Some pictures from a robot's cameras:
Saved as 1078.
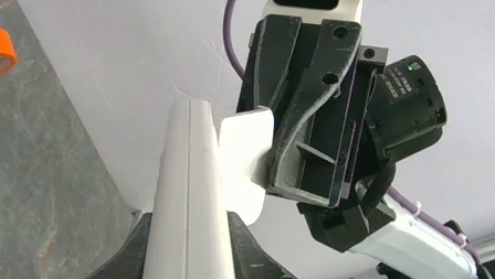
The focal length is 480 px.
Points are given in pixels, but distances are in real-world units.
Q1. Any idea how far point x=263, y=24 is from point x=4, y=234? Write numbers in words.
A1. thirty-two centimetres

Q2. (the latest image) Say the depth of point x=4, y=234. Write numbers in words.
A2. forty-three centimetres

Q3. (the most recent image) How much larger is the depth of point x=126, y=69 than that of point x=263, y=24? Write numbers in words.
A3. forty-six centimetres

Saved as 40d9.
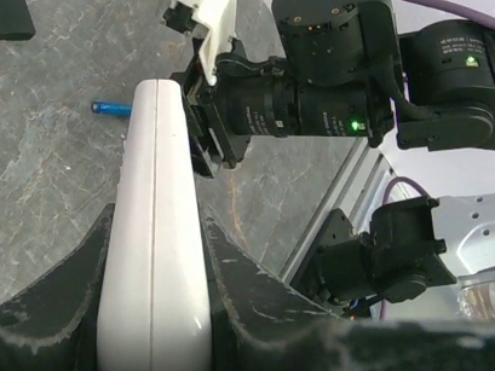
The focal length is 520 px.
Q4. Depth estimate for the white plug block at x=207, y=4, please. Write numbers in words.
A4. thirty-five centimetres

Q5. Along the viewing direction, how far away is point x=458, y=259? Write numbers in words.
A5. fifty-one centimetres

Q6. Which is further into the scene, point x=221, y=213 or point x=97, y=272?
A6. point x=221, y=213

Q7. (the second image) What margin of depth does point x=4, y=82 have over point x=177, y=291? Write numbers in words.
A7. thirty-one centimetres

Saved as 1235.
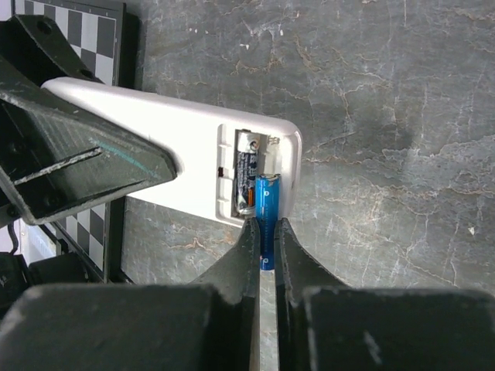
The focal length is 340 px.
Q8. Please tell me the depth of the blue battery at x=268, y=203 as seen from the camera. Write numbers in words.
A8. fourteen centimetres

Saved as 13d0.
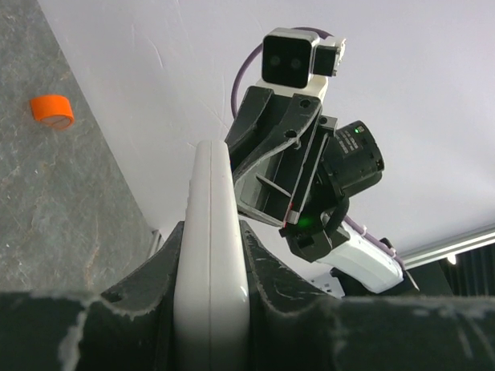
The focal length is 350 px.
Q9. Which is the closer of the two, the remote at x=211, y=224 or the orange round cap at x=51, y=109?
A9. the remote

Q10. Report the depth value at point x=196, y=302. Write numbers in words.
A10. seven centimetres

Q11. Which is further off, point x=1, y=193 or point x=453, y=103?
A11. point x=453, y=103

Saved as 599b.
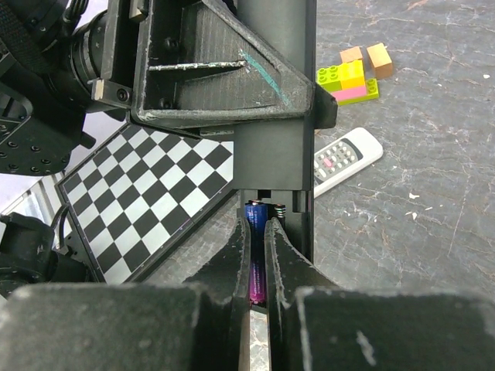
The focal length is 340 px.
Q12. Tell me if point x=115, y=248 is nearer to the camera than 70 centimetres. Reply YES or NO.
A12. YES

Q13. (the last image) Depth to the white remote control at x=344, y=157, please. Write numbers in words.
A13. forty-two centimetres

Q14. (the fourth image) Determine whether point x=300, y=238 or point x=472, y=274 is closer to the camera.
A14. point x=300, y=238

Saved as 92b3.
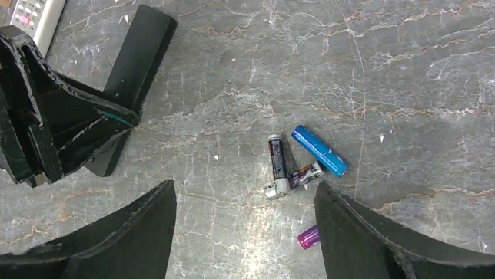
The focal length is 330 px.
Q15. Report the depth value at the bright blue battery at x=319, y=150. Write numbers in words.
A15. twenty-one centimetres

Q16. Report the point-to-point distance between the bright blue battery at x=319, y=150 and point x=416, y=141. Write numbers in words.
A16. six centimetres

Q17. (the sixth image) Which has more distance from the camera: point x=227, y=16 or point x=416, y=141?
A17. point x=227, y=16

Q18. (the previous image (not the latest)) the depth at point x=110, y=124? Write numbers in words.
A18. sixty-nine centimetres

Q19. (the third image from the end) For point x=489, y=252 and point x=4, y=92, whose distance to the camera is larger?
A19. point x=489, y=252

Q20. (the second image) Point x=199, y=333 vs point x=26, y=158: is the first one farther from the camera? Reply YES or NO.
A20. NO

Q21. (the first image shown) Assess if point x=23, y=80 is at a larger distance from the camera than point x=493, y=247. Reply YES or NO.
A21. NO

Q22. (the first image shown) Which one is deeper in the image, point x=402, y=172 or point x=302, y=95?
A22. point x=402, y=172

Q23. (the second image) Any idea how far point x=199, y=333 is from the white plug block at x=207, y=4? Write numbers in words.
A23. thirty-one centimetres

